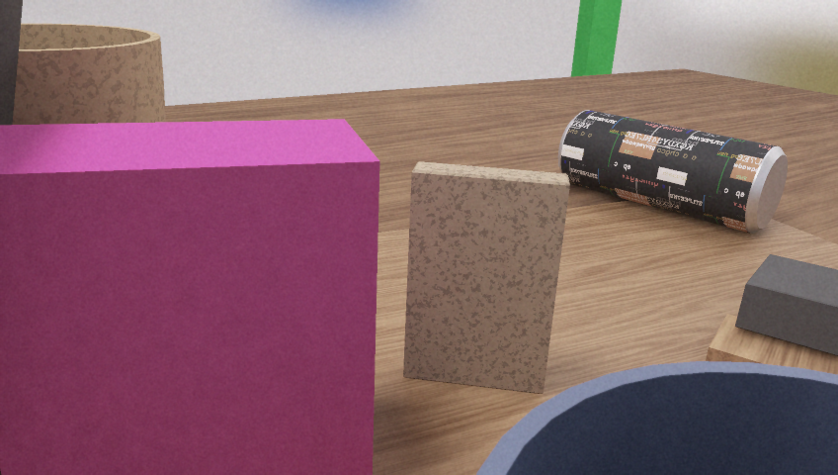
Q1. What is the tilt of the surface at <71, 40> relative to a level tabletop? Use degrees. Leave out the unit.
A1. 89

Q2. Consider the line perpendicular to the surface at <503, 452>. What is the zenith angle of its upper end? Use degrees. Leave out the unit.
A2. 0

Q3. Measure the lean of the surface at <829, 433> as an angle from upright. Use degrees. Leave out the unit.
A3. 0

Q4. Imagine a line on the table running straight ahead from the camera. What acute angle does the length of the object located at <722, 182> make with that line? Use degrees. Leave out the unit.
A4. 48

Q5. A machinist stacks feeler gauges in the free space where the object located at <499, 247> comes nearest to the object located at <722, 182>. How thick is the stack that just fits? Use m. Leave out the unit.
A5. 0.21

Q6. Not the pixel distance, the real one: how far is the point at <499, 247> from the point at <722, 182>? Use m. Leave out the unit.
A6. 0.23

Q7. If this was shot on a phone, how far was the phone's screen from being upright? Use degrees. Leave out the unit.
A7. 22

